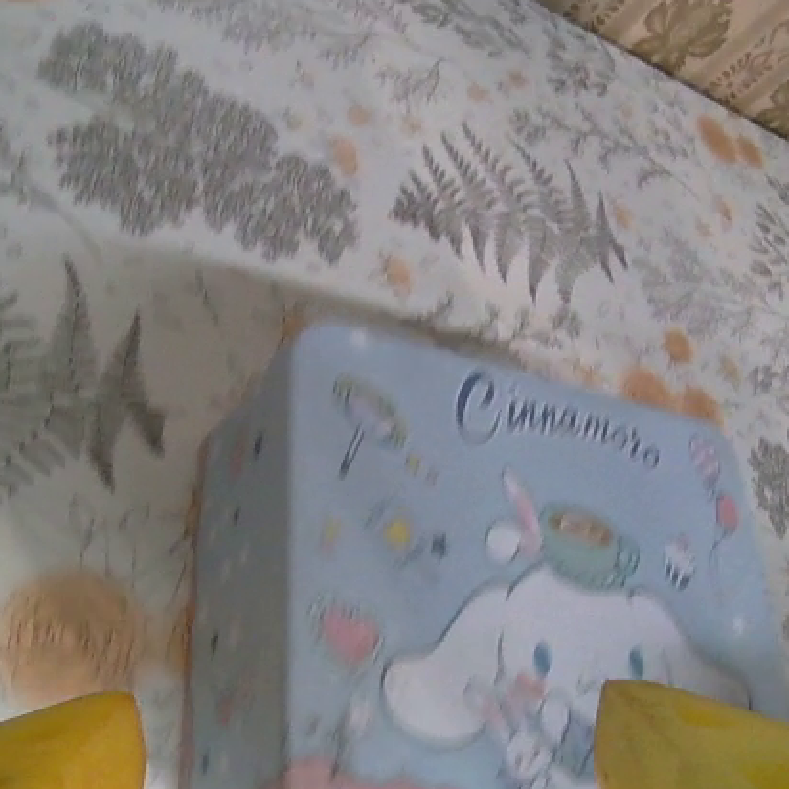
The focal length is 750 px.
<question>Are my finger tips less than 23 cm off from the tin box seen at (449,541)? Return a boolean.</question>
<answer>True</answer>
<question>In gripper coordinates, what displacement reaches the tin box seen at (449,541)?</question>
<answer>Right 2.1 cm, down 3.0 cm and forward 8.9 cm</answer>
